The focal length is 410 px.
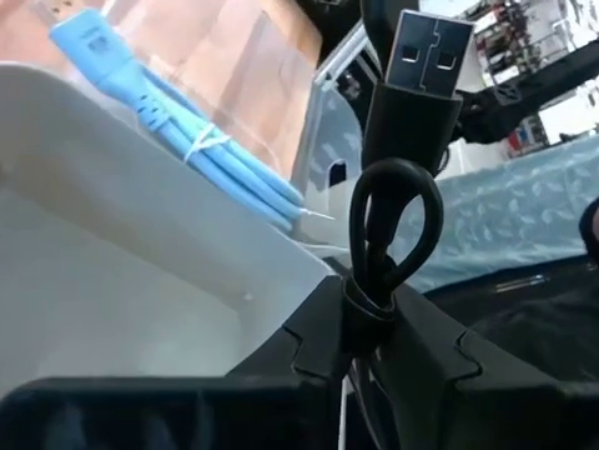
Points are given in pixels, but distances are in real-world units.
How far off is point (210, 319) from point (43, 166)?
0.124 m

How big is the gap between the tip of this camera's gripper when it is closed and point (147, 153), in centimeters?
11.2

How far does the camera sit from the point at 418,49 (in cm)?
7.8

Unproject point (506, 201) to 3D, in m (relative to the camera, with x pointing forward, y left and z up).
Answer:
(2.513, -1.321, 0.148)

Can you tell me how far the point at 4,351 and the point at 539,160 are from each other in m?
2.888

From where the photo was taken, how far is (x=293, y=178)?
1.239 feet

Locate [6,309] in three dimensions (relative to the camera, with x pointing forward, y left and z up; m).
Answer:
(0.180, 0.127, -0.037)

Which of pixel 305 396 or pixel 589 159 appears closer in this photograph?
pixel 305 396

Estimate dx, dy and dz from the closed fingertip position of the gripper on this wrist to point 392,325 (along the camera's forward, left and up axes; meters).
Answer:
(-0.028, -0.003, 0.000)

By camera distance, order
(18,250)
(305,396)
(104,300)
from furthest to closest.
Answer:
(104,300) > (18,250) > (305,396)

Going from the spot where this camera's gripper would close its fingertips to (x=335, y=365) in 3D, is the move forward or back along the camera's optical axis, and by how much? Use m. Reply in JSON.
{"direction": "back", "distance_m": 0.044}

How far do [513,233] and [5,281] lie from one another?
2.658m

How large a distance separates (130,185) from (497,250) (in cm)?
261.4

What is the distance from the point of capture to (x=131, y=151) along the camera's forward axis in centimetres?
17.1

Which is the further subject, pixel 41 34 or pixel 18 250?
pixel 41 34

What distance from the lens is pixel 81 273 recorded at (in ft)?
0.684

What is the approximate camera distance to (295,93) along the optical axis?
44.6 centimetres

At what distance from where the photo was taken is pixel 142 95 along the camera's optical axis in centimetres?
16.2

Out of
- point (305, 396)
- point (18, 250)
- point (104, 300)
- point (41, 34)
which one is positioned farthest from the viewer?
point (41, 34)

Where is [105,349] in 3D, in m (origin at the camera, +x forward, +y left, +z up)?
(0.203, 0.096, -0.062)

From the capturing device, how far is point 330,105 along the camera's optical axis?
1.118 feet

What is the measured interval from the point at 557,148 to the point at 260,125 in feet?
8.674

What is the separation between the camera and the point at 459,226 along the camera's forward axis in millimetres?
2670

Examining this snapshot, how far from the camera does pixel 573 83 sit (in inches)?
23.20

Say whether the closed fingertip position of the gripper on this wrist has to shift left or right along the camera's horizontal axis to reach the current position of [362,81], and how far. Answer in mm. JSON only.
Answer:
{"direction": "right", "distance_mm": 81}

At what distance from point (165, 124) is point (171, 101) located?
0.011 m

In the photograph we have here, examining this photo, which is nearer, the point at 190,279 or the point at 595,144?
the point at 190,279
